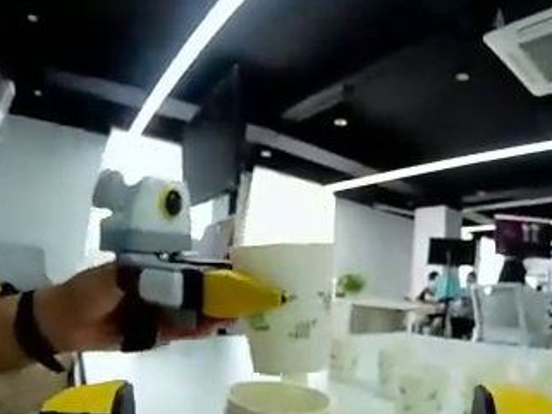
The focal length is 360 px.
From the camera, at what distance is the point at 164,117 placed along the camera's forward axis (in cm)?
469.3

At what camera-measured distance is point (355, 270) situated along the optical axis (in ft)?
20.82

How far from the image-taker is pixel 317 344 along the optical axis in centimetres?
20.3

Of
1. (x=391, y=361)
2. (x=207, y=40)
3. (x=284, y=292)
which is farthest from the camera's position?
(x=207, y=40)

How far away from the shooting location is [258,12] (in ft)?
8.52

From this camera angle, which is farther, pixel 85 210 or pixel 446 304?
pixel 85 210

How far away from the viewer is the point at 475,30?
2.19 metres

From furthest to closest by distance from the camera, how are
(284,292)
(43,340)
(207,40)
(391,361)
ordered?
1. (207,40)
2. (391,361)
3. (43,340)
4. (284,292)

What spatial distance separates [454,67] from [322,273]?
316.8 centimetres

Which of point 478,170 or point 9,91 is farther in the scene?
point 478,170

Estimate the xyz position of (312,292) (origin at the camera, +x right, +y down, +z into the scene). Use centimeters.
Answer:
(2.0, 4.9, 20.2)

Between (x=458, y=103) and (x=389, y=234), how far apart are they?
12.819 feet

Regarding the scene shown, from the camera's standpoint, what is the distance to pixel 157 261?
0.821 ft

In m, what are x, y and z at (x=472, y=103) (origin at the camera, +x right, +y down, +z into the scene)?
(1.935, -1.056, 3.158)

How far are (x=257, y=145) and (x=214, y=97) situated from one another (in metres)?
4.21

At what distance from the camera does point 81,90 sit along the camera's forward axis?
3.81 meters

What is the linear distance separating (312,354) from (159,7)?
316.7 cm

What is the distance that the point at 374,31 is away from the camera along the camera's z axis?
2.56 m

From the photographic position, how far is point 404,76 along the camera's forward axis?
120.06 inches

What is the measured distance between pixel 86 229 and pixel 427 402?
16.444 feet

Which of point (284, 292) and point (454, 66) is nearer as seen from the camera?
point (284, 292)

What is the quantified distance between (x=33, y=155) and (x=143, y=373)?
5017 millimetres

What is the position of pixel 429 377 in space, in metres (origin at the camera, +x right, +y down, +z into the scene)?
(0.170, 0.191, 0.351)
